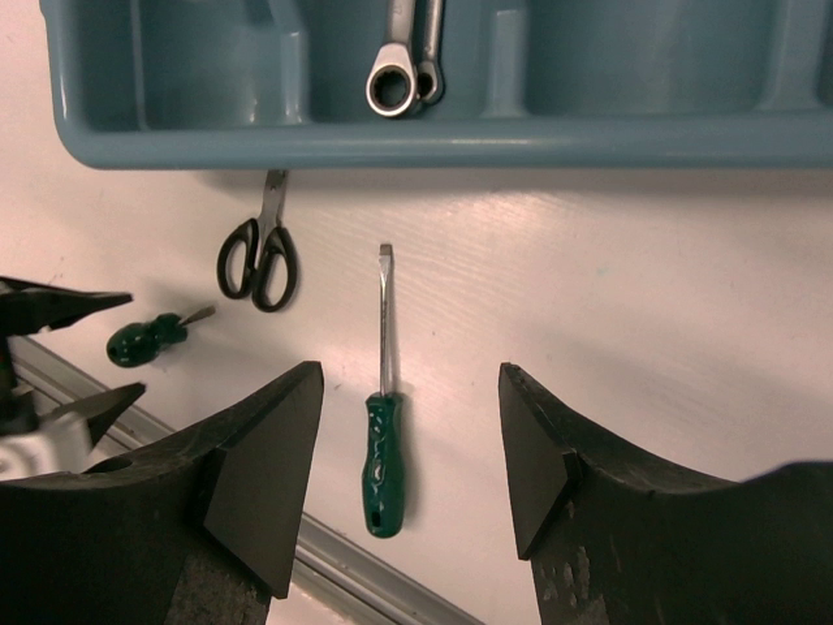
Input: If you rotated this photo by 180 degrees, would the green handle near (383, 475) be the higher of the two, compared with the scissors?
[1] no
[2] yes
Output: [2]
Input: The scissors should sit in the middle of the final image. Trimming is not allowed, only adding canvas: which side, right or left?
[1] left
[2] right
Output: [1]
